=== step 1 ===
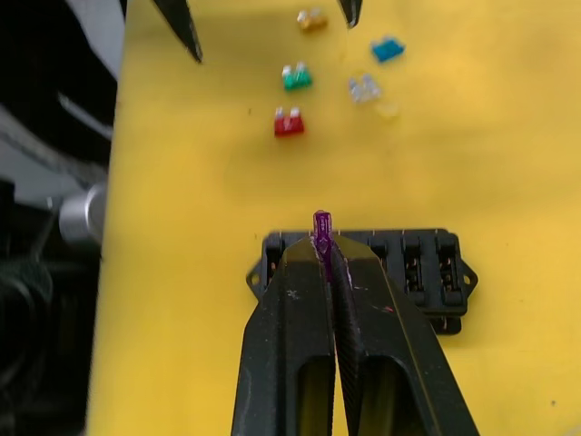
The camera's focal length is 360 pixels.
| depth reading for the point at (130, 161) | 22 cm. |
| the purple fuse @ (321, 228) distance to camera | 10 cm. |
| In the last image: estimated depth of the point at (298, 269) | 8 cm. |
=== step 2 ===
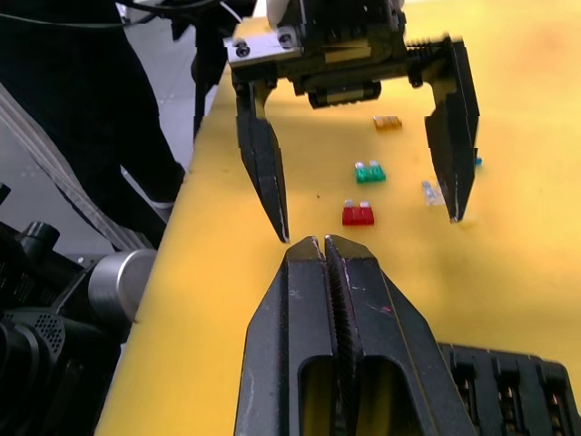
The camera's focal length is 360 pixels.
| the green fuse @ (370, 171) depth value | 22 cm. |
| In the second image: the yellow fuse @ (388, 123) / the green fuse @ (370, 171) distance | 5 cm. |
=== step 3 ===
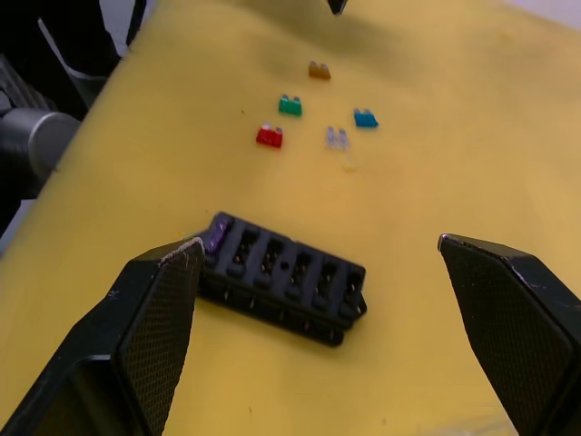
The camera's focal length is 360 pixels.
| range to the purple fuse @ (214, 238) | 18 cm. |
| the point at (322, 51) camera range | 30 cm. |
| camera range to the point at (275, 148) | 25 cm. |
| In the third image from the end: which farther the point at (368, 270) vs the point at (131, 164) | The point at (131, 164). |
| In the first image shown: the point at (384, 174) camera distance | 20 cm. |
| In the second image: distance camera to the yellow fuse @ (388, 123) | 25 cm. |
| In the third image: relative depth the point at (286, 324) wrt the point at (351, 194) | -5 cm. |
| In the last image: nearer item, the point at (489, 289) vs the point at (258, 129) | The point at (489, 289). |
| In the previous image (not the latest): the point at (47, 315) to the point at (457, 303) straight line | 30 cm. |
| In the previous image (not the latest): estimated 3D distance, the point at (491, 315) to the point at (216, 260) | 14 cm. |
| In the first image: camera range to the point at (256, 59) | 24 cm. |
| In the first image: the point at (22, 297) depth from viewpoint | 27 cm. |
